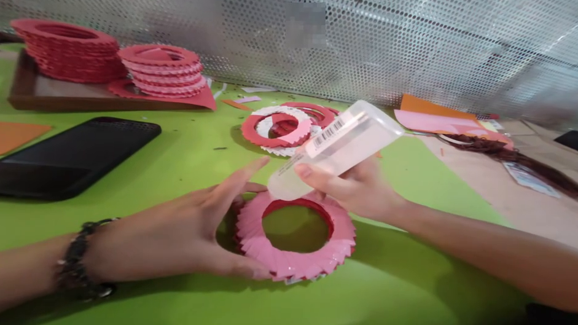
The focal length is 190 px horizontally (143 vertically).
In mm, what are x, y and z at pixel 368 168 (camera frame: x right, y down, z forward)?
(65, 7, 153)

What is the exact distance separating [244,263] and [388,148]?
0.37m

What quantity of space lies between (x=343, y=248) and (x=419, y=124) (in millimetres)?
549

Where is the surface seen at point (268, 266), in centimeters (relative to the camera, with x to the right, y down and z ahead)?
(-1.4, 9.9, 13.9)

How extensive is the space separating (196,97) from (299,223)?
35.9 centimetres

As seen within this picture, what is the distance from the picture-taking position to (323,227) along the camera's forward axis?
196 mm

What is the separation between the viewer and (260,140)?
1.003 feet

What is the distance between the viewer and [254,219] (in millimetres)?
174

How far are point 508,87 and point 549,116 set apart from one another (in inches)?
16.23

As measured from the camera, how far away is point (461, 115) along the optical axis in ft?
2.07

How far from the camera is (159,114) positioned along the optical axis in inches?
13.78

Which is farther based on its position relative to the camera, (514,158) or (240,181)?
(514,158)

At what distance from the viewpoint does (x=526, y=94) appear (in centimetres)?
93.6

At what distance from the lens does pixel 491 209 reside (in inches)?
10.72

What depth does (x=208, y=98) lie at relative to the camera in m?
0.40

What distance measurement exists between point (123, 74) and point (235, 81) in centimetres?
25.1

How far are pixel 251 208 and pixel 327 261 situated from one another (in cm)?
8.8

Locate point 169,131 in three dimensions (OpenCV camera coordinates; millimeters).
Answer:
(-181, -62, 314)

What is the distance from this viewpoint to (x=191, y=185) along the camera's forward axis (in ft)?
0.74
